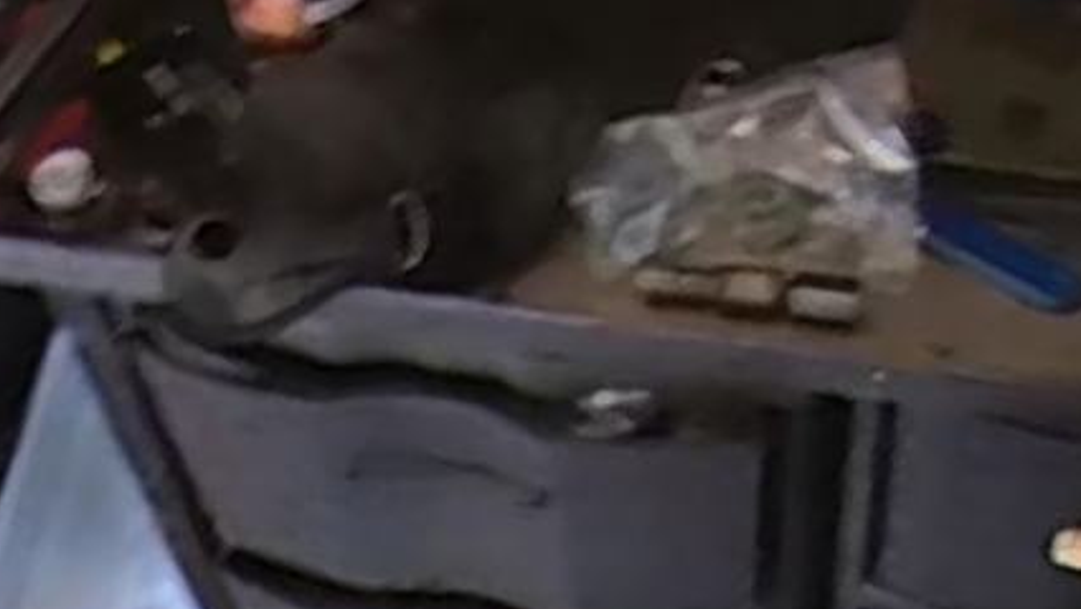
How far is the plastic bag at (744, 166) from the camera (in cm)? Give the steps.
Edges: (573, 182), (919, 179)
Real size ≈ 15.0 cm
Size in the image = √((919 − 573)² + (182 − 179)²) = 346 px
Focal length ≈ 1820 px
Distance from the camera = focal length × real size / size in the image = 1820 × 15.0 / 346 = 78.9 cm
